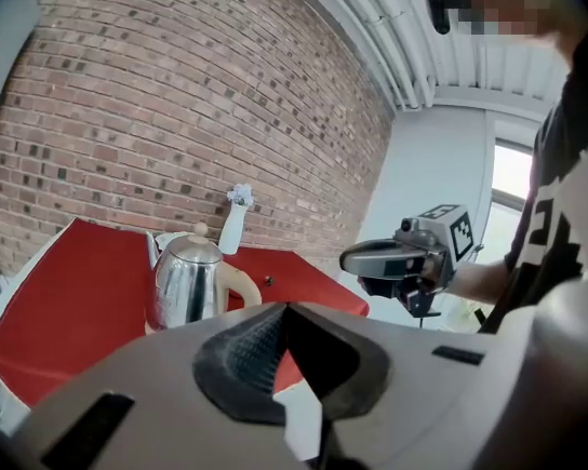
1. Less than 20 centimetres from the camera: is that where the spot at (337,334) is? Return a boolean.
true
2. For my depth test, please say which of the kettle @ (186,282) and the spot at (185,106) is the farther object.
the spot at (185,106)
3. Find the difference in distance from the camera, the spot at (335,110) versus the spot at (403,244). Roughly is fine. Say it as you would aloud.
seventy-six centimetres
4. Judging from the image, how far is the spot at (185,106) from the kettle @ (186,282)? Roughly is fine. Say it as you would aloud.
seventy centimetres
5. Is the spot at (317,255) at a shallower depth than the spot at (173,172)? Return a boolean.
false
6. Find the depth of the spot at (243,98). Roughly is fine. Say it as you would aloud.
fifty-nine centimetres
